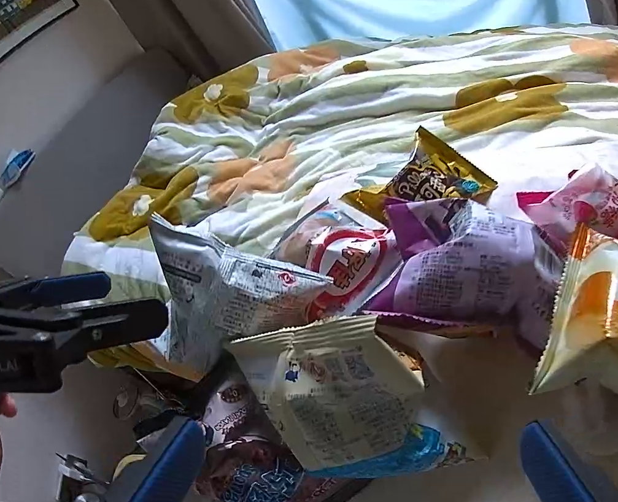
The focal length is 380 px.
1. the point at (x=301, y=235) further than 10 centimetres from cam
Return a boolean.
True
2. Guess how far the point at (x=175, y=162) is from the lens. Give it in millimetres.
Close to 1007 millimetres.
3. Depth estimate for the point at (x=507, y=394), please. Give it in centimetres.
19.4 centimetres.
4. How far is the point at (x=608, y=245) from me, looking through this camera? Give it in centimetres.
13.8 centimetres.
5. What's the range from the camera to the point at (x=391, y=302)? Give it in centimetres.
Roughly 18.0 centimetres from the viewpoint.
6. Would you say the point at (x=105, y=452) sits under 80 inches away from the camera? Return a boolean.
True
